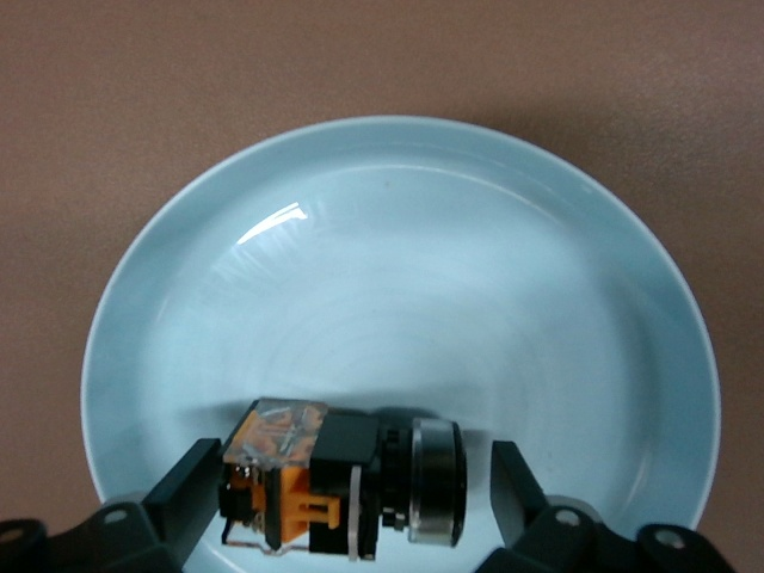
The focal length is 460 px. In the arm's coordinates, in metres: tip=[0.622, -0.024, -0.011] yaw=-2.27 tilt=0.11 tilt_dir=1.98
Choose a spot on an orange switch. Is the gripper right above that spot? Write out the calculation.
Orange switch: pixel (340, 485)
Where the gripper would land: (356, 466)
Offset right in the image ~ 0.002 m
Offset up in the image ~ 0.020 m (measured in the arm's xy plane; from this camera angle, the point appears below the landing spot)
Image right, in the arm's axes = (cos(yaw), sin(yaw)) = (cos(-2.27), sin(-2.27)) = (-0.644, -0.765)
Image up, in the arm's axes = (-sin(yaw), cos(yaw)) = (0.765, -0.644)
Move = offset right * image right + offset up * image up = 0.002 * (-0.644, -0.765) + 0.020 * (0.765, -0.644) = (0.014, -0.014) m
Goal = tip + move = (0.622, -0.024) + (0.014, -0.014) = (0.636, -0.038) m
Length of the move = sqrt(0.014**2 + (-0.014)**2) = 0.01980 m
Lined up (within 0.02 m)? 0.01980 < 0.02, so yes
